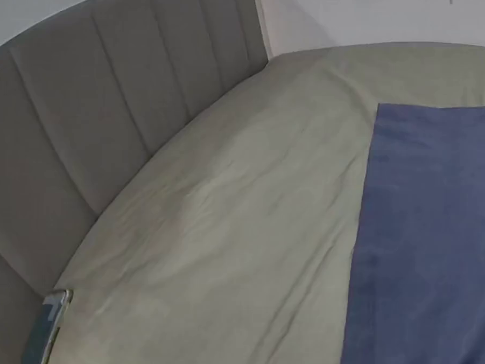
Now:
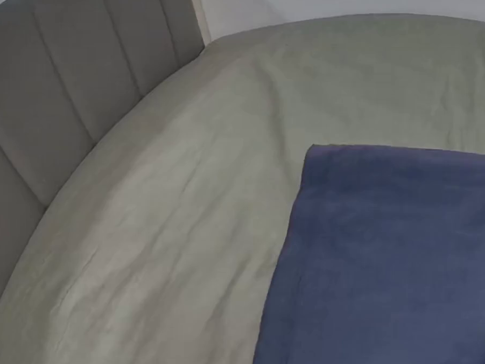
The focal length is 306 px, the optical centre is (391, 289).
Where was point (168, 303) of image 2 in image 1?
[304, 175]
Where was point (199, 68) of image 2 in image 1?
[273, 73]
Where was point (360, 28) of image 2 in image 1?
[399, 52]
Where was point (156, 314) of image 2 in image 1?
[295, 180]
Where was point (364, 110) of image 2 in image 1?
[414, 100]
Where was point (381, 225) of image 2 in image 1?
[431, 147]
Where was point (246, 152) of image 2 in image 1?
[341, 116]
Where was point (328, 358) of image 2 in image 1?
[408, 192]
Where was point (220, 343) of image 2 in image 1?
[345, 187]
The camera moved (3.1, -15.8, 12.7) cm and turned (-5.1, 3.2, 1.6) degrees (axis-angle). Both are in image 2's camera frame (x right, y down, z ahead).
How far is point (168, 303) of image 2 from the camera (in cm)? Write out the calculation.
Match in image 1: (304, 175)
Lens distortion: too large to triangulate
Depth ≈ 16.7 cm
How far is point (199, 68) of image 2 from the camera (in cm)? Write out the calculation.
Match in image 1: (273, 73)
Lens distortion: too large to triangulate
Depth ≈ 41.7 cm
